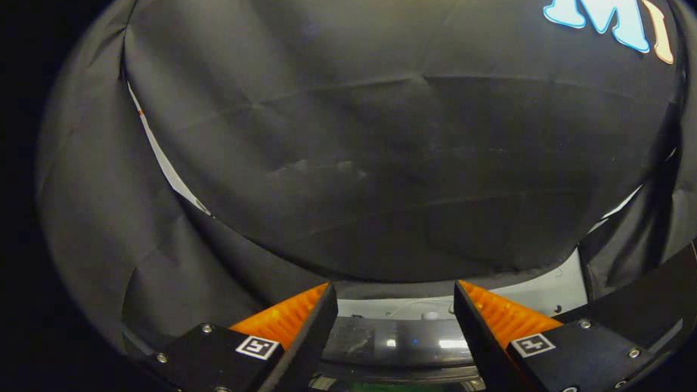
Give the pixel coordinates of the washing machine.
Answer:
[393, 347]

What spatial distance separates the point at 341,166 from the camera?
1.743 ft

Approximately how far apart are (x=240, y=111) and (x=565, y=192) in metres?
0.872

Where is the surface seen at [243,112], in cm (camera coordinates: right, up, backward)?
(-21.1, 17.6, -42.4)

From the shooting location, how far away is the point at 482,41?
1.064 ft

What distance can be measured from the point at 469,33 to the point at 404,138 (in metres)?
0.285

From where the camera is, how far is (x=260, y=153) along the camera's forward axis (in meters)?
0.489

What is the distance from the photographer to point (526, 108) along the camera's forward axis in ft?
1.315

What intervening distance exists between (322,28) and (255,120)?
231 millimetres

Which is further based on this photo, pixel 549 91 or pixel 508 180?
pixel 508 180

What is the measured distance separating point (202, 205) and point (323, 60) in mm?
496

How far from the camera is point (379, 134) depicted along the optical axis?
0.484 m

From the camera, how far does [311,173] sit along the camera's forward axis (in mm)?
536

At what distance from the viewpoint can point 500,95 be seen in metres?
0.396

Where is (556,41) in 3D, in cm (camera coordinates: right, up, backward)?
(40.6, 37.4, -26.9)

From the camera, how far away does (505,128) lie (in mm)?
444

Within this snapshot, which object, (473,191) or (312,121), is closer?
(312,121)

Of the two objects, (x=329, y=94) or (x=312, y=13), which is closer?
(x=312, y=13)
